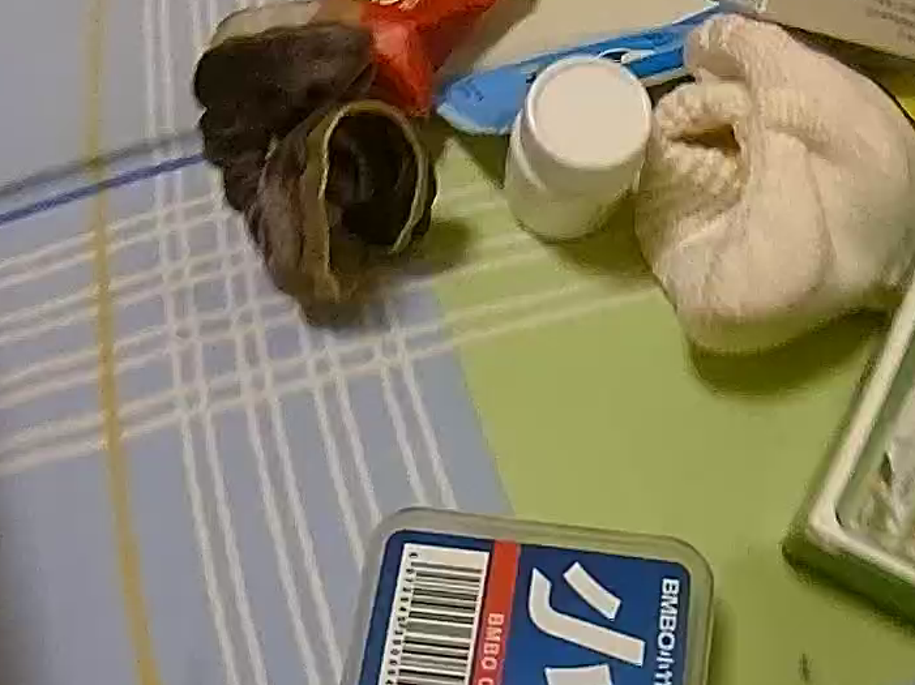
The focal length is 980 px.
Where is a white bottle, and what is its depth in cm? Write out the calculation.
Location: (580, 148)
Edges: (509, 136), (643, 165)
Size in pixels = √((643 − 509)² + (165 − 136)²) = 137 px
Real size ≈ 2.6 cm
Distance from the camera = focal length × real size / size in pixels = 980 × 2.6 / 137 = 18.6 cm
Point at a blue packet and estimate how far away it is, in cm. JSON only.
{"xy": [487, 101], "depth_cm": 22.7}
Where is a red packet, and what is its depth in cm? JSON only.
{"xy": [427, 4], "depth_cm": 22.2}
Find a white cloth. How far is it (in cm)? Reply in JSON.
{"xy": [786, 193], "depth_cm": 16.7}
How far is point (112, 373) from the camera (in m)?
0.201
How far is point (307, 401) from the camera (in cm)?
20.0
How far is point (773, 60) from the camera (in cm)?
17.2
